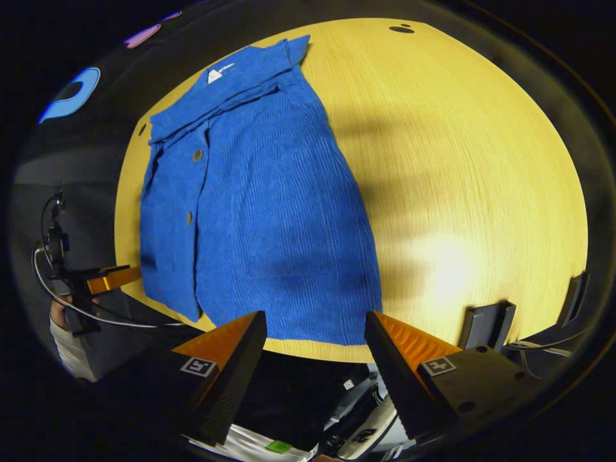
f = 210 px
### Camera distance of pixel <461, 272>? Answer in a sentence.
I'd estimate 15.5 cm.

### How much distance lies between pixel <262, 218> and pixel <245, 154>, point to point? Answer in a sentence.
I get 10.2 cm.

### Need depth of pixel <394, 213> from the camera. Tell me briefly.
Maybe 18.3 cm.

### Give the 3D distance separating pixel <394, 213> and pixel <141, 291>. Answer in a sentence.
It comes to 57.6 cm.

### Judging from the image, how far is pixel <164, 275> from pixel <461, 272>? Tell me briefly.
~43.3 cm

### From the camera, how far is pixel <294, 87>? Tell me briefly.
Estimated at 21.1 cm.

